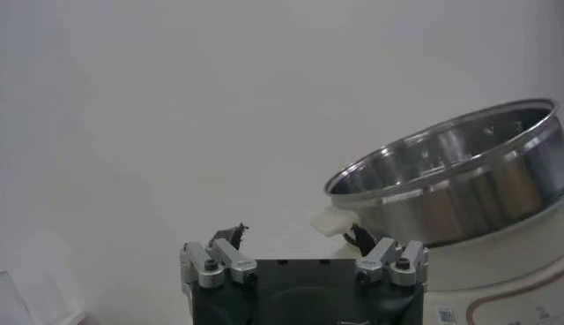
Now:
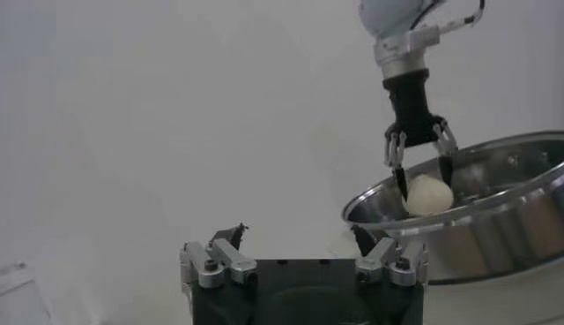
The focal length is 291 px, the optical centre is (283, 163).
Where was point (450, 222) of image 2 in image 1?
[429, 187]
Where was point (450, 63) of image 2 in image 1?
[430, 40]
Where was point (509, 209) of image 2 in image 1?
[484, 172]
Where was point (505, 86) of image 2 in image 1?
[482, 63]
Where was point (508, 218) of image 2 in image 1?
[484, 181]
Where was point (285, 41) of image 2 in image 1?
[264, 18]
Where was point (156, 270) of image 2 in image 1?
[138, 255]
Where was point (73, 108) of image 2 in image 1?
[40, 88]
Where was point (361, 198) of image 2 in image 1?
[344, 173]
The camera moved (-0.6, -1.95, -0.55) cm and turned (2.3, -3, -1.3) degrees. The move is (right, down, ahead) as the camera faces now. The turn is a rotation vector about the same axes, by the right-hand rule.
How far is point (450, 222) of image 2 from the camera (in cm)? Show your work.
In image 1: (429, 187)
Lens distortion: small
With the camera's turn undone = (429, 187) rotated by (-2.3, 3, 1.3) degrees = (449, 203)
Parallax in y = 203 − 222 = -19 px
Pixels from centre = 203 − 163 = 40 px
Depth = (focal length × move down − pixels from centre × move ahead) ÷ parallax = (291 × (-1.95) − 40 × (-0.55)) ÷ (-19) = (-567.45 − (-22)) ÷ (-19) = -545.45 ÷ (-19) = 28.7 cm
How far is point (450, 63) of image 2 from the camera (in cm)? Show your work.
In image 1: (430, 40)
Lens distortion: small
With the camera's turn undone = (430, 40) rotated by (-2.3, 3, 1.3) degrees = (450, 54)
Parallax in y = 54 − 63 = -9 px, too small to triangulate
Depth by eye ≈ 70.1 cm
